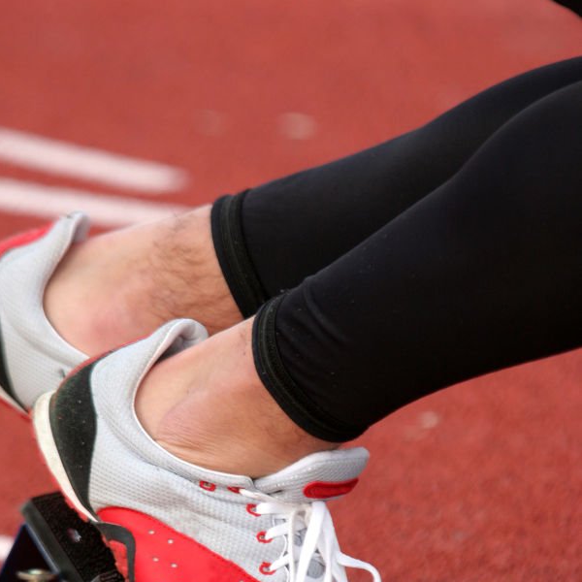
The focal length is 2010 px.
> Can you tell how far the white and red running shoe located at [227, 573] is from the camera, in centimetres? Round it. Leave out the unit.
105
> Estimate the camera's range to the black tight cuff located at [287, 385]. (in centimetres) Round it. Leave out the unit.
102
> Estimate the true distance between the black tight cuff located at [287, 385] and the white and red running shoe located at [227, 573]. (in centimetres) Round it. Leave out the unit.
11
